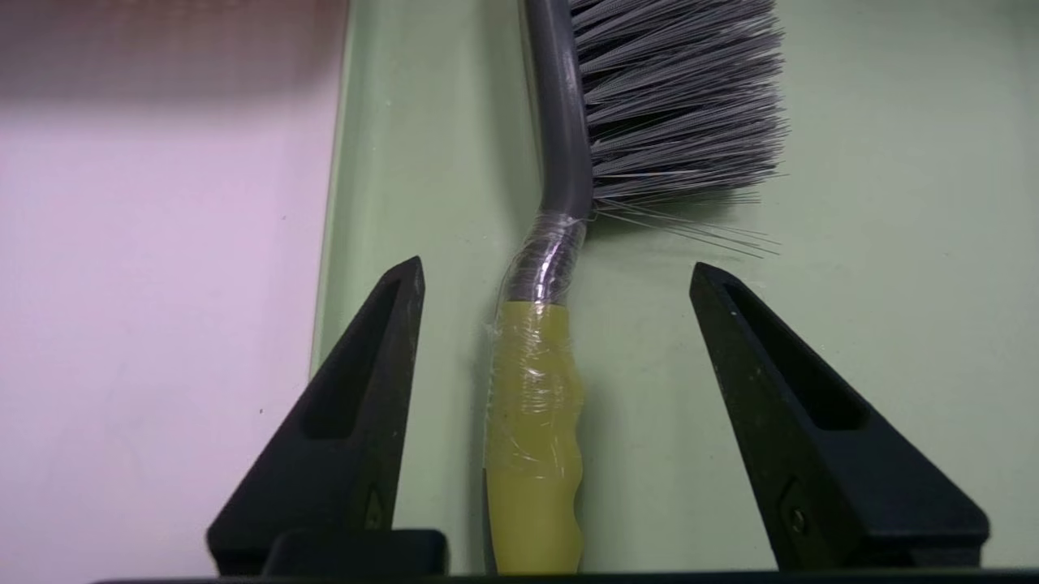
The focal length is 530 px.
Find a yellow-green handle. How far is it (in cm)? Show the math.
Position in the image: (532, 461)
Opposite edges: (487, 437), (576, 438)
Span in the image = √((576 − 487)² + (438 − 437)²) = 89 px
True span ≈ 2.5 cm
Distance = focal length × true span / span in the image = 530 × 2.5 / 89 = 14.9 cm
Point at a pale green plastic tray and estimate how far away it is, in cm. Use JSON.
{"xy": [899, 208], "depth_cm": 18.3}
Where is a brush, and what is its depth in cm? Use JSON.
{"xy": [654, 70], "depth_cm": 17.4}
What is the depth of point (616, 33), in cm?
17.5
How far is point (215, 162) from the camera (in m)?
0.205
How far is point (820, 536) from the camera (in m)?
0.077
